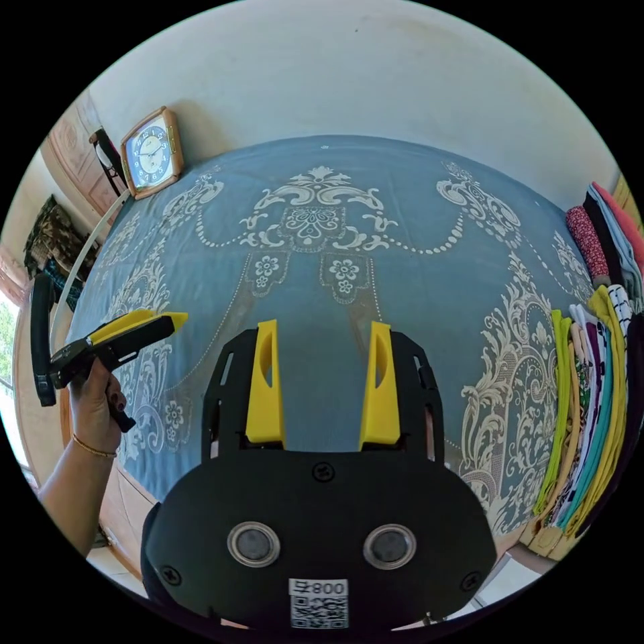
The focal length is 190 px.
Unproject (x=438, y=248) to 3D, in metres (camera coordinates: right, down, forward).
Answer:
(0.222, -0.154, 0.311)

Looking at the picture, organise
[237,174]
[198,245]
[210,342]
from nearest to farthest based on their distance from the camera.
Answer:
[210,342] → [198,245] → [237,174]

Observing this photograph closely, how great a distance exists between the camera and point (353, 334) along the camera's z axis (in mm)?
269

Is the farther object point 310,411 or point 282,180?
point 282,180

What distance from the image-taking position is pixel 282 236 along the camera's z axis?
35.2cm

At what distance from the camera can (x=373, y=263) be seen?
12.21 inches

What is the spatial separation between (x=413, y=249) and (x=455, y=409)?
0.281 metres

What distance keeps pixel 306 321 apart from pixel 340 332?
0.053 m

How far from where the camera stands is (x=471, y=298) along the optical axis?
269 mm

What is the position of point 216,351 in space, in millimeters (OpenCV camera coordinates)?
(-178, 39, 278)

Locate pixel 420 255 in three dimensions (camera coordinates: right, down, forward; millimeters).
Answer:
(176, -132, 308)

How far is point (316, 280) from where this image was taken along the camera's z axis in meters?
0.306

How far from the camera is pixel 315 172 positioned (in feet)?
1.411

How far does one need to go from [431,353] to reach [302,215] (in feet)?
1.211

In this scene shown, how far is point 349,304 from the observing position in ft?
0.939

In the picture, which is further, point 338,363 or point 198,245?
point 198,245

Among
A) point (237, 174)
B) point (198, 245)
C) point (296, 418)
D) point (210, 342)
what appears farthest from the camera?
point (237, 174)

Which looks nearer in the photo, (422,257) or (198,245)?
(422,257)

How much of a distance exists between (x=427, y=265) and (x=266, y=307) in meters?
0.290

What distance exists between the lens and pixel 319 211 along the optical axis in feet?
1.210

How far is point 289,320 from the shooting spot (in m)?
0.285

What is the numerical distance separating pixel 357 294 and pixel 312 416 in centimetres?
19.2

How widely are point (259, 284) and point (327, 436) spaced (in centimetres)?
26.4
